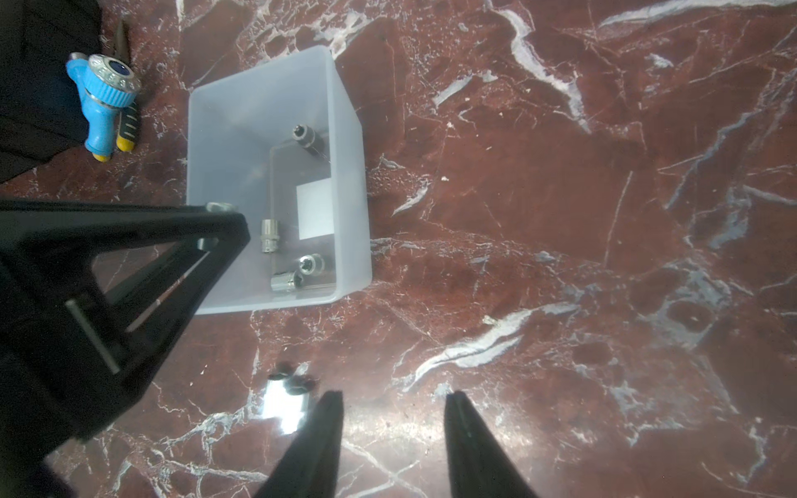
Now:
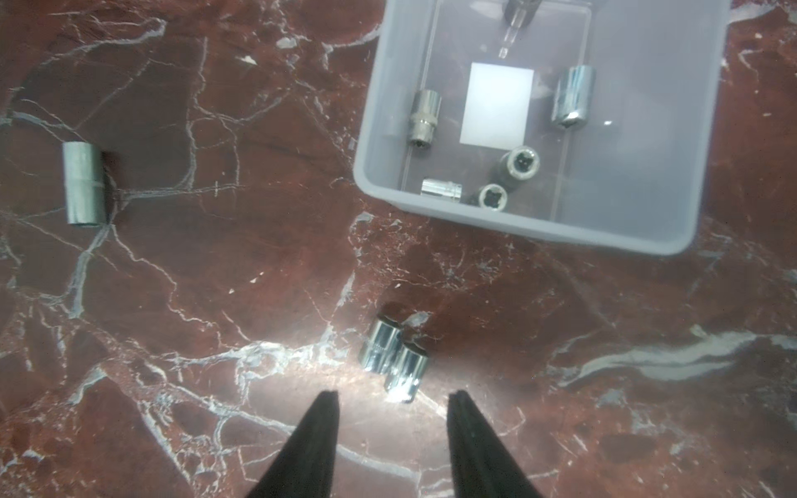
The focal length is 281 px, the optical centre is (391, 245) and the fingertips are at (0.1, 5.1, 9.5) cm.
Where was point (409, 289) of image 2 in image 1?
[293, 349]
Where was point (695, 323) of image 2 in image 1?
[485, 314]
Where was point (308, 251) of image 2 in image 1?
[229, 342]
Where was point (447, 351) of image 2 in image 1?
[324, 387]
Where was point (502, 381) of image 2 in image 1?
[364, 399]
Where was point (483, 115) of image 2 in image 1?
[310, 216]
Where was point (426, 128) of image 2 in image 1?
[270, 242]
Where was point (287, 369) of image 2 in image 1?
[231, 429]
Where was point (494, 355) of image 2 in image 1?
[355, 380]
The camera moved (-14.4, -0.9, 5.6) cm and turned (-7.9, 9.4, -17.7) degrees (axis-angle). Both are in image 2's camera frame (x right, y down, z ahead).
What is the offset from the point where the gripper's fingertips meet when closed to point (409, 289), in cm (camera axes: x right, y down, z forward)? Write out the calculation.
Same point in image 1: (293, 349)
Lens distortion: small
With the camera's turn undone = (293, 349) rotated by (7.9, -9.4, 17.7) degrees = (220, 271)
Shift in x = 220 - 409 = -189 px
Pixels from centre = 220 - 391 = -171 px
Depth = (focal length * move right - pixels from centre * move ahead) / shift = (281 * (-14.4) - (-171) * 5.6) / (-189) = (-4046.4 - (-957.6)) / (-189) = -3088.8 / (-189) = 16.3 cm
Right of the camera ~ 1.1 cm
Down from the camera ~ 2.4 cm
Offset = (right, down, depth) - fingertips = (1.1, 2.4, 16.3) - (0.1, 5.1, 9.5) = (1.0, -2.7, 6.8) cm
If I closed now, would that point be between the fingertips? no
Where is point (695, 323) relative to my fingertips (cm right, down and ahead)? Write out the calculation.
Same point in image 1: (485, 314)
Lens distortion: small
With the camera's turn undone = (485, 314) rotated by (7.9, -9.4, 17.7) degrees = (417, 290)
Shift in x = 417 - 695 = -278 px
Pixels from centre = 417 - 391 = 26 px
Depth = (focal length * move right - pixels from centre * move ahead) / shift = (281 * (-14.4) - 26 * 5.6) / (-278) = (-4046.4 - 145.6) / (-278) = -4192 / (-278) = 15.1 cm
Right of the camera ~ 16.4 cm
Down from the camera ~ 3.9 cm
Offset = (right, down, depth) - fingertips = (16.4, 3.9, 15.1) - (0.1, 5.1, 9.5) = (16.3, -1.2, 5.6) cm
If I closed now, would that point be between the fingertips? no
